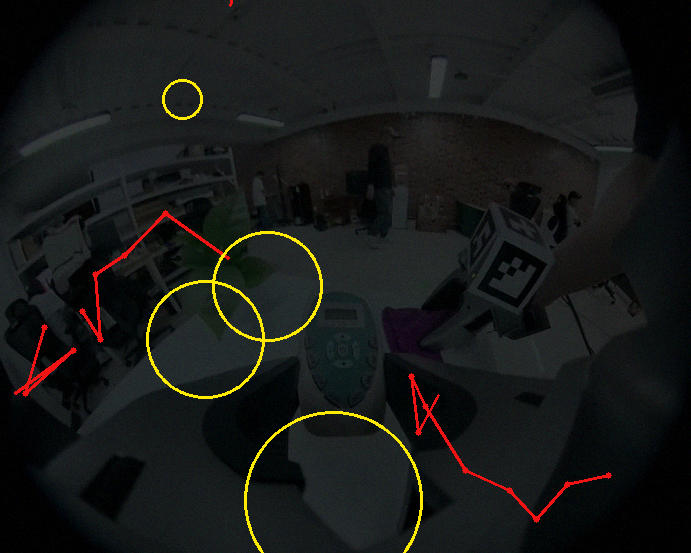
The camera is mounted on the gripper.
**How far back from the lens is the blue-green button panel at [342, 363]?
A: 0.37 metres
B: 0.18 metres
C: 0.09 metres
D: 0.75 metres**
C

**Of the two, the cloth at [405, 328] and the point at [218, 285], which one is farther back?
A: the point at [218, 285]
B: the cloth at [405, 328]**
B

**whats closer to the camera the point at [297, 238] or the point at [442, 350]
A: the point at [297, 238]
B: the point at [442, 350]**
B

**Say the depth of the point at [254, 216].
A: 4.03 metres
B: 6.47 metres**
A

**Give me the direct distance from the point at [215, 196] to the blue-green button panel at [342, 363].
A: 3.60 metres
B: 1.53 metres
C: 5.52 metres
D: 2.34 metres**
A

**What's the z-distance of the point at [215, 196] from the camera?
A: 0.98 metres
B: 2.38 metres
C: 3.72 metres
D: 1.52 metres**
B

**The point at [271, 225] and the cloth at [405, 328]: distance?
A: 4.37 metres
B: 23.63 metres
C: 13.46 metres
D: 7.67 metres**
A

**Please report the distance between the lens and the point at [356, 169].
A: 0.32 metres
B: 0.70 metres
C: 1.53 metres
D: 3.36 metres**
D

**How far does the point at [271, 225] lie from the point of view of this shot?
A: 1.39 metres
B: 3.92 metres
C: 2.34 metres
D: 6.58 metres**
B

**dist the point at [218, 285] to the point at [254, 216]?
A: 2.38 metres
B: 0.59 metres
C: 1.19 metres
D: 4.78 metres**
D

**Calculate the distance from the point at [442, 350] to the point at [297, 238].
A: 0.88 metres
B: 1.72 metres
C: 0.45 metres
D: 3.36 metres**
D

